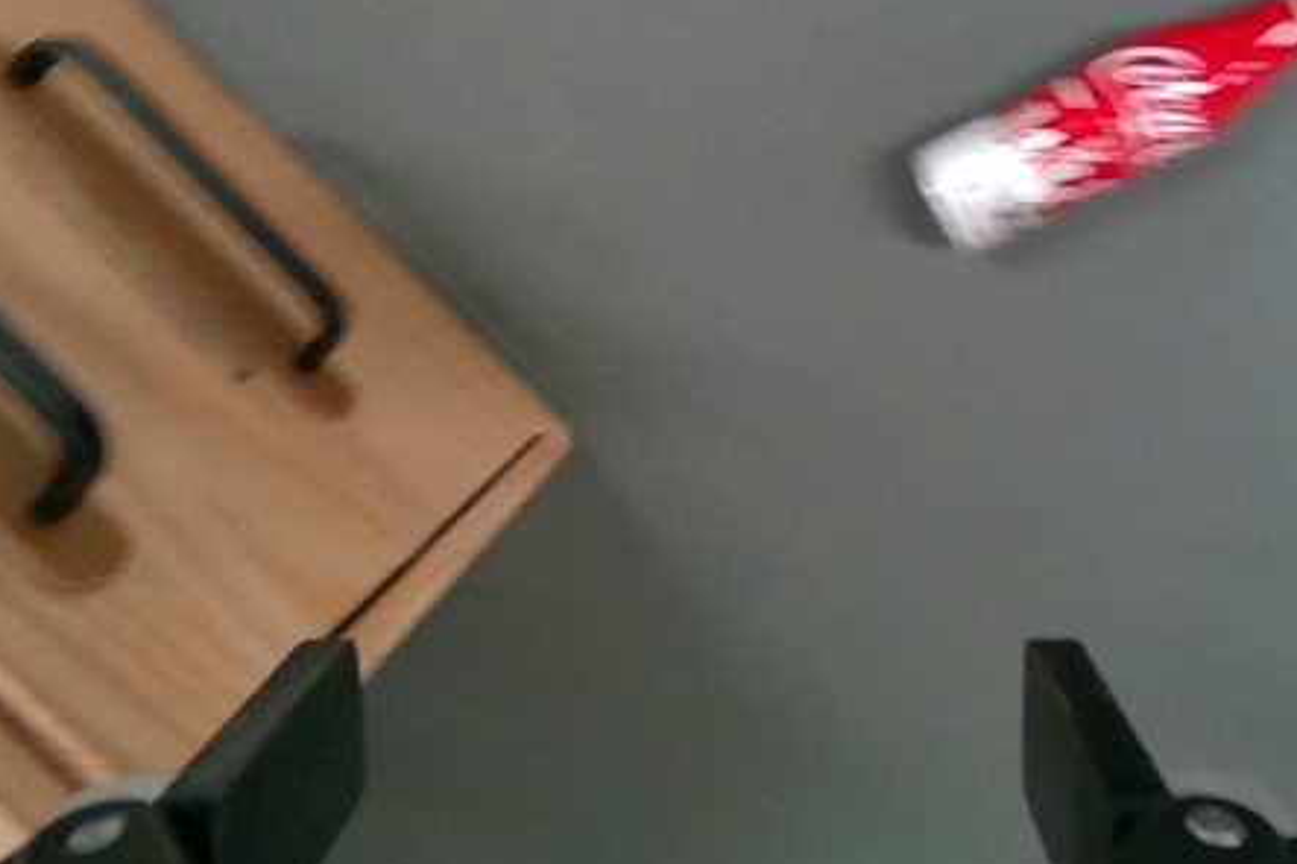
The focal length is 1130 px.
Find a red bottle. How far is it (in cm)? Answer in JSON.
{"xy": [1143, 106], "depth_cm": 47.0}
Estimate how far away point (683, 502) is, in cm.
58.7
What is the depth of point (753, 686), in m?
0.605
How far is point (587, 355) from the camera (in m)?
0.578
